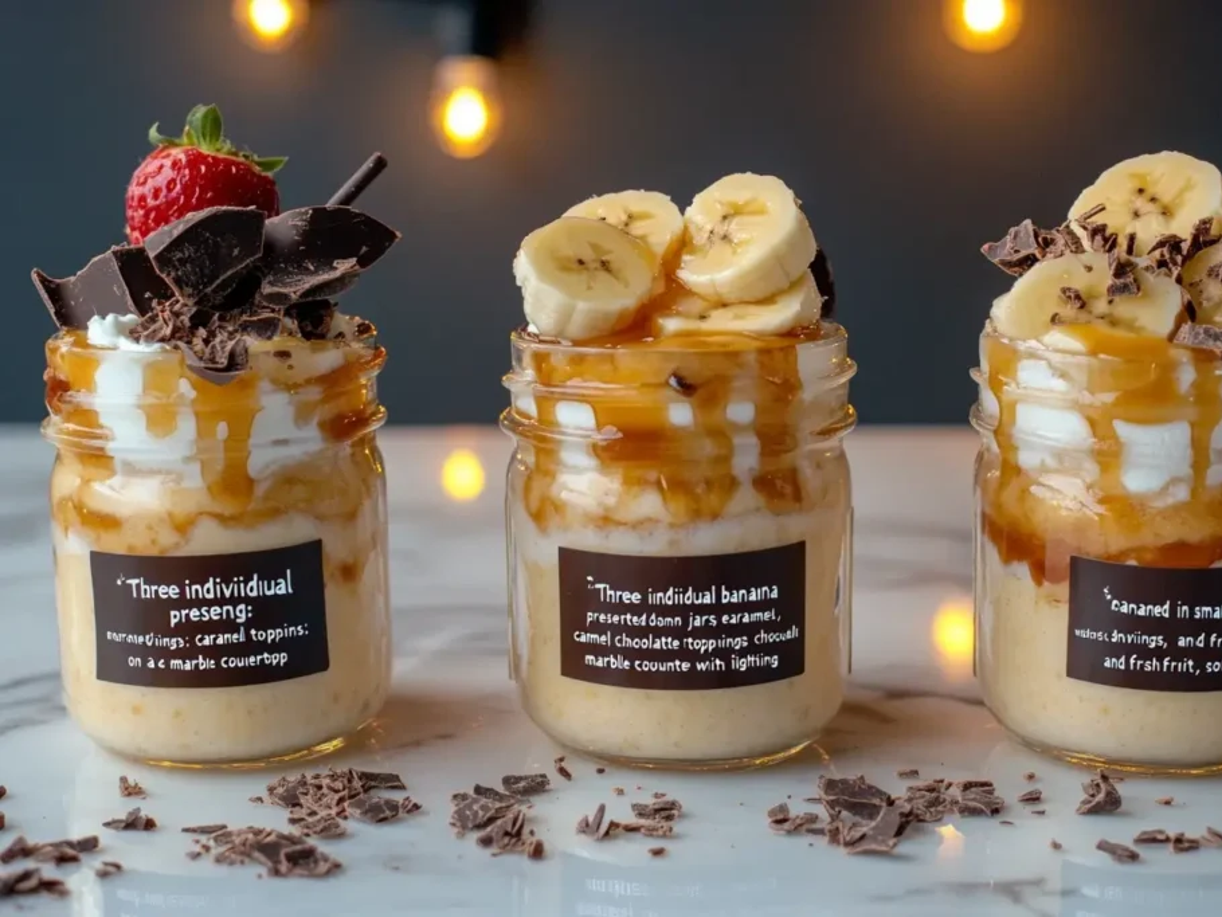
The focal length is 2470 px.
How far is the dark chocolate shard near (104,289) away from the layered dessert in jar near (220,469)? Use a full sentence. In the real scene, the dark chocolate shard near (104,289) and the layered dessert in jar near (220,469) are separated by 2.0 inches, point to point.
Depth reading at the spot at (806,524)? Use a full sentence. The spot at (806,524) appears at a camera distance of 22.3 inches.
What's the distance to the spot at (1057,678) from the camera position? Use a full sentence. The picture puts the spot at (1057,678) at a depth of 22.3 inches.
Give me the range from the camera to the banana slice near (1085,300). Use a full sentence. The distance from the camera to the banana slice near (1085,300) is 21.8 inches.
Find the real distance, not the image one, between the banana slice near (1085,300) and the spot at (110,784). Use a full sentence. The spot at (110,784) lies at a distance from the banana slice near (1085,300) of about 9.8 inches.
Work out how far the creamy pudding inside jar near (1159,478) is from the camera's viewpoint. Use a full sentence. The creamy pudding inside jar near (1159,478) appears at a camera distance of 21.6 inches.
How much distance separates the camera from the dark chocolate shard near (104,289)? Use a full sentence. The dark chocolate shard near (104,289) appears at a camera distance of 22.1 inches.
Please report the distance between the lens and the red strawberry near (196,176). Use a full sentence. Seen from the camera, the red strawberry near (196,176) lies at a depth of 22.6 inches.
